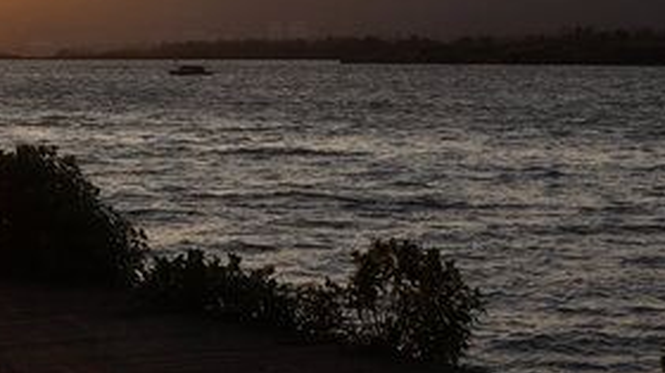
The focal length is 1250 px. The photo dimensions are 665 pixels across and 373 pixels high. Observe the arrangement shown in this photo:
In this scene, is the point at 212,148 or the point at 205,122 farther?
the point at 205,122

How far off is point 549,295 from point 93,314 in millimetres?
12158

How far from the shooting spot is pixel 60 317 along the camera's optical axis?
914 cm

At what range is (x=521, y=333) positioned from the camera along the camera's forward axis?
1718 cm

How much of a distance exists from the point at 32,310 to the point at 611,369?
8.50 meters

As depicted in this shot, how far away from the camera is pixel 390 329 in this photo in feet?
28.3

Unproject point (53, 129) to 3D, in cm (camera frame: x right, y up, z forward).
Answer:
(-1463, 298, 6463)

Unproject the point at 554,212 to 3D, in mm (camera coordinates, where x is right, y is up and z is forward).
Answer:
(5519, -642, 32580)

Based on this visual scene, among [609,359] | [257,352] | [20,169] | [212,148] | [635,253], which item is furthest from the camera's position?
[212,148]

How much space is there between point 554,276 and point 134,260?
1263cm

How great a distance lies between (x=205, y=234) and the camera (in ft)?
82.7

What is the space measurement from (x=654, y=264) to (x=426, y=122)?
5201cm

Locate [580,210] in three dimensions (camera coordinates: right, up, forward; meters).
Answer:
(6.35, -0.60, 33.62)

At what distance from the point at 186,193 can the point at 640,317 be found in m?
16.4

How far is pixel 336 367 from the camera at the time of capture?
806cm

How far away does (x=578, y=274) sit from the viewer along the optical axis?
2282 centimetres

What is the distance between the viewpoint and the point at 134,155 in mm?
47001

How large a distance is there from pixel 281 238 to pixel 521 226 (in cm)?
670

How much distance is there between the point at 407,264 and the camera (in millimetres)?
9247

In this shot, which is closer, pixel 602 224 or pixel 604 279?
pixel 604 279

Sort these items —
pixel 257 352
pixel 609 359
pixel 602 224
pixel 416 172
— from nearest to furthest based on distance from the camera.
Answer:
pixel 257 352 → pixel 609 359 → pixel 602 224 → pixel 416 172

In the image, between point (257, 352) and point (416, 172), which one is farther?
point (416, 172)

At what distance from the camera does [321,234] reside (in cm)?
2608
